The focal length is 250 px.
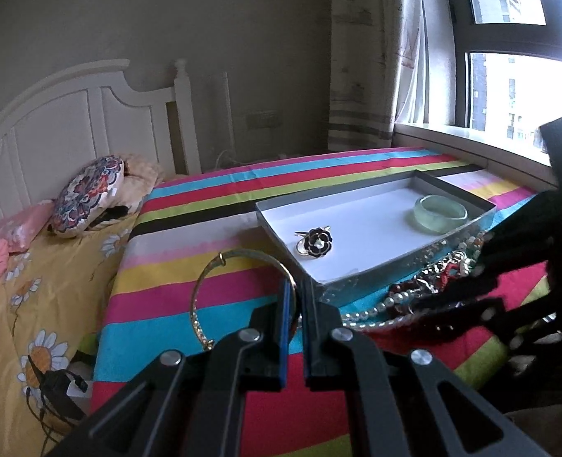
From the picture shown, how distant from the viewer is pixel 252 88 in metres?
1.077

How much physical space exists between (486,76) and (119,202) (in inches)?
64.88

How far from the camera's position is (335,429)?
0.111 metres

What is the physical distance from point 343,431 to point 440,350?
9.2 centimetres

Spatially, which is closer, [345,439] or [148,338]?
[345,439]

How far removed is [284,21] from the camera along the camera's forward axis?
3.137 ft

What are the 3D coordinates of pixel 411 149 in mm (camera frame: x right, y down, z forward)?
(401, -244, 685)

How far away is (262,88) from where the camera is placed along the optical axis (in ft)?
3.580

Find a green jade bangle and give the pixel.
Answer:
(440, 212)

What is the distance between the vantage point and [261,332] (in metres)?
0.084

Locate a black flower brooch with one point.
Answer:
[315, 241]

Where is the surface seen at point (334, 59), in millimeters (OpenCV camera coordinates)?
(227, -741, 920)

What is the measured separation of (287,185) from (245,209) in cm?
11.6

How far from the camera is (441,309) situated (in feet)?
0.461

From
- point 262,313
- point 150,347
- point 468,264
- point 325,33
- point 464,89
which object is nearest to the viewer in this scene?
point 262,313

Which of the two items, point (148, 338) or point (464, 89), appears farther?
point (464, 89)

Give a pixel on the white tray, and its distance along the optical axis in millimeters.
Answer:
(363, 216), 324 millimeters

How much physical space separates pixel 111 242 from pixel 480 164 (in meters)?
1.105

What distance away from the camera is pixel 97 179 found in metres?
0.705

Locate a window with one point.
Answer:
(545, 75)

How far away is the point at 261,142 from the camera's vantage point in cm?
121.2

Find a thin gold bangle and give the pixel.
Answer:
(210, 278)
